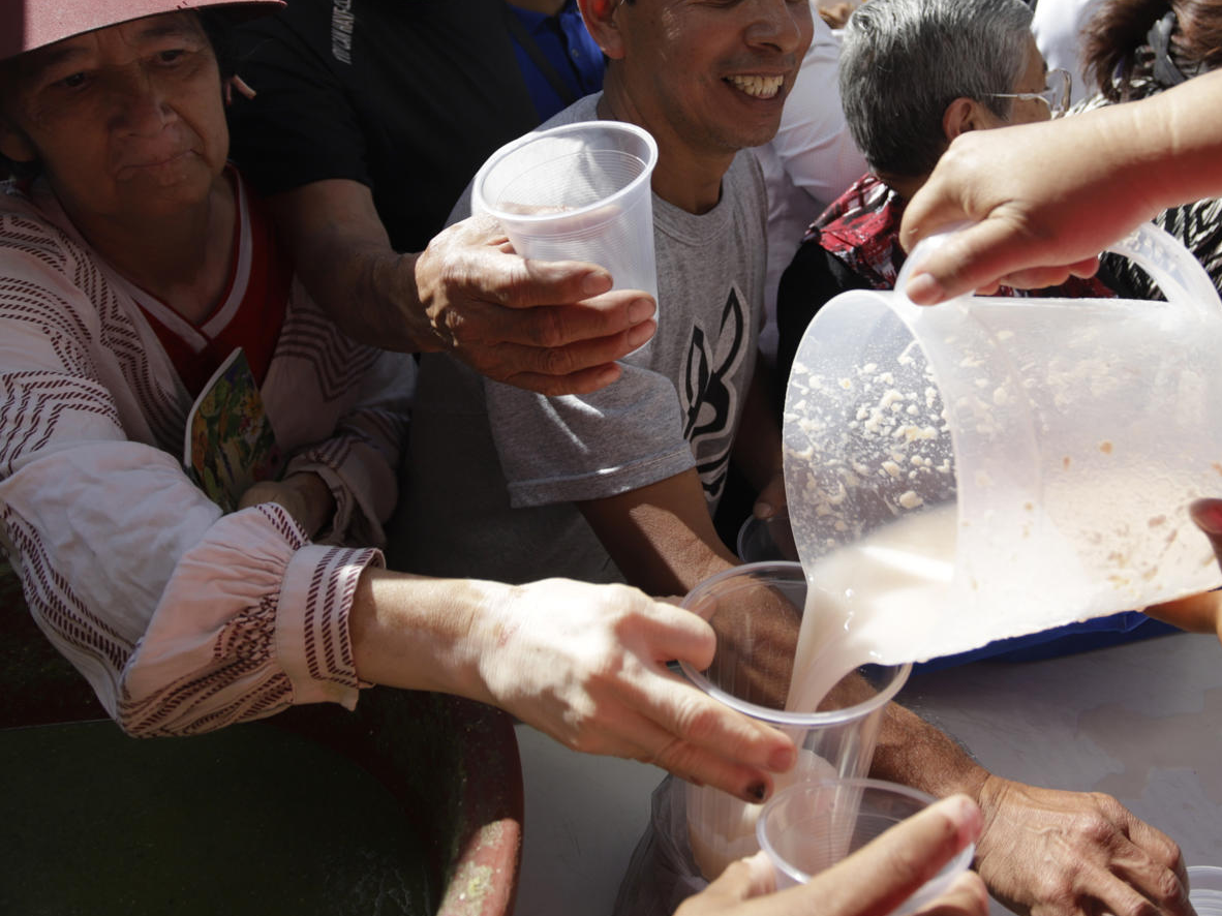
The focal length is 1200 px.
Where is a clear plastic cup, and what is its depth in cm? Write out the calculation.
Position in the image: (761, 696)
Edges: (757, 850), (777, 560)
Apparent size = sqrt((777 - 757)^2 + (850 - 560)^2) = 291 px
Physical size: about 14.2 cm
Distance = focal length * physical size / apparent size = 1200 * 14.2 / 291 = 58.6 cm
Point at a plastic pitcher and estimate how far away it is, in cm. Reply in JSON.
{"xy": [1057, 448], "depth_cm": 47.2}
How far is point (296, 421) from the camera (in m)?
0.818
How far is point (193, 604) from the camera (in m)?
0.516
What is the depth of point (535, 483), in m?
0.777
